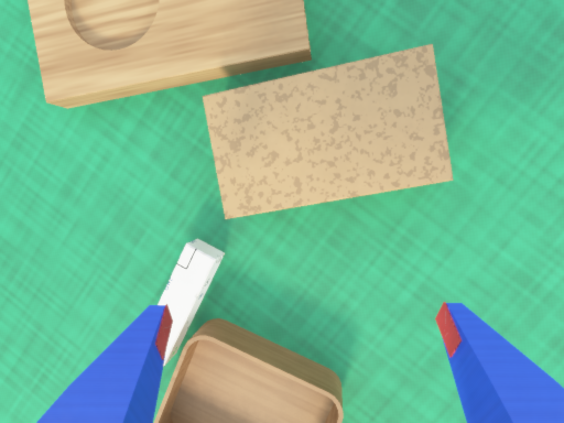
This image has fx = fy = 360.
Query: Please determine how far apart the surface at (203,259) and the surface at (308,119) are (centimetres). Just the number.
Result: 8.8
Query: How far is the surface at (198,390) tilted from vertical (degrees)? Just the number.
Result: 90
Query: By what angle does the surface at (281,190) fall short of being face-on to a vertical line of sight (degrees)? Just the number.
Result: 0
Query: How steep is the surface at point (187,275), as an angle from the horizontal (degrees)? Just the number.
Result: 0
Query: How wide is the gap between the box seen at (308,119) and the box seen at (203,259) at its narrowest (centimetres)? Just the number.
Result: 2.4
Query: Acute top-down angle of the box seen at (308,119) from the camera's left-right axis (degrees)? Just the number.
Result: 10
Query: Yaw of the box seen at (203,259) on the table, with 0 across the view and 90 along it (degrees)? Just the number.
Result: 63
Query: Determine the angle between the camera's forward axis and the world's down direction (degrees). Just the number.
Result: 9
